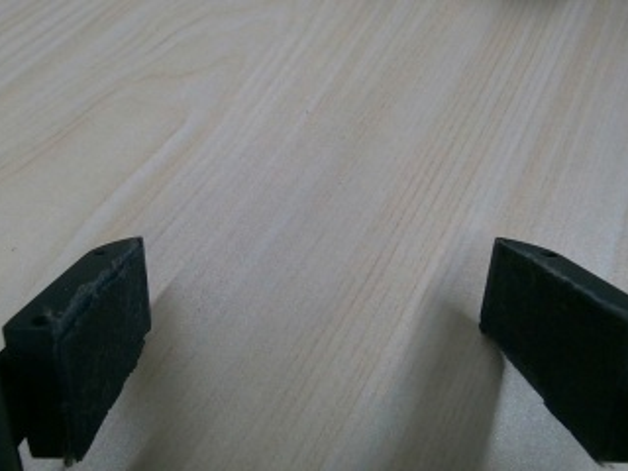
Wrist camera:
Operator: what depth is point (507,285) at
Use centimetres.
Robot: About 8.6 centimetres.
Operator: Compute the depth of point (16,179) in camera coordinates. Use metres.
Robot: About 0.114 metres.
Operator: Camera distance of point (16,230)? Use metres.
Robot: About 0.107 metres.
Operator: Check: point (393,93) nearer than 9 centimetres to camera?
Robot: No.
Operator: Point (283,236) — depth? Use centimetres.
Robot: About 11.3 centimetres.
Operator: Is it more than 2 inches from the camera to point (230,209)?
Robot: Yes.
